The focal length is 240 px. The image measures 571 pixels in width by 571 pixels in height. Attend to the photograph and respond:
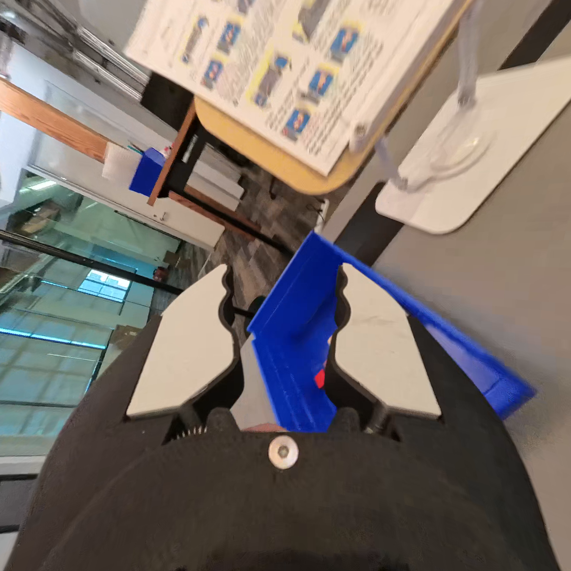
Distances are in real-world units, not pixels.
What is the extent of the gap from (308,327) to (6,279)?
619.6cm

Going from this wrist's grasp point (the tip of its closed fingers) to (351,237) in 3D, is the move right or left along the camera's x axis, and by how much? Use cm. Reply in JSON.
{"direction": "right", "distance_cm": 12.6}

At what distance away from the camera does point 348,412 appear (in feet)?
0.194

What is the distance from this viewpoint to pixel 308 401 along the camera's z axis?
13.80 inches

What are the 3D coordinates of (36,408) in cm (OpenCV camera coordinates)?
(-421.0, 208.1, 404.5)

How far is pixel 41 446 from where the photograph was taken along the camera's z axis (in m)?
3.538

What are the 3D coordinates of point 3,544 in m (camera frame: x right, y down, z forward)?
(-3.413, 3.129, 2.899)

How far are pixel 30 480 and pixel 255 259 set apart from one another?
207.2 cm

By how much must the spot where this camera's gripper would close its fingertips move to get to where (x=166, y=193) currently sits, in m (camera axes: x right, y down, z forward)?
(-0.736, -0.559, 1.334)

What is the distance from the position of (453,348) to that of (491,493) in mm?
261

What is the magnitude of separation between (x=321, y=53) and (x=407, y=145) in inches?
9.83

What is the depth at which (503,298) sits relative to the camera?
246 millimetres

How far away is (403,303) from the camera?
25.7cm

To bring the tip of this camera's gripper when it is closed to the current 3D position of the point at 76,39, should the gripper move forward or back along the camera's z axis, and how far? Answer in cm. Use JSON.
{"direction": "forward", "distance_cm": 266.0}

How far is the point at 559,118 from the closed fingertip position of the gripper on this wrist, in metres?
0.366

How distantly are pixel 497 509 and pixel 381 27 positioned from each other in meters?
0.353

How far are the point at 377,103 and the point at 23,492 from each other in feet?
5.684

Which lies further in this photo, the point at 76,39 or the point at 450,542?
the point at 76,39

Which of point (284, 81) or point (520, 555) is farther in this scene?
point (284, 81)

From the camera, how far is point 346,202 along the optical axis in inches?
20.06

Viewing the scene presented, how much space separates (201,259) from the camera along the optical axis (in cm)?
461.3

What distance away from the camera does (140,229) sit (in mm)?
4729

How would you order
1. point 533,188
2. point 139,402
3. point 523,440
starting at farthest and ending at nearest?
point 533,188 > point 523,440 > point 139,402

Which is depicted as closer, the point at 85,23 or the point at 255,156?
the point at 255,156

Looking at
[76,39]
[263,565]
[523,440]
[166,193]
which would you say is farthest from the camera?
[76,39]

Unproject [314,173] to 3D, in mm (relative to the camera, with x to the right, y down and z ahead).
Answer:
(33, -127, 271)

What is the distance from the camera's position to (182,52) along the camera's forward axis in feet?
1.042
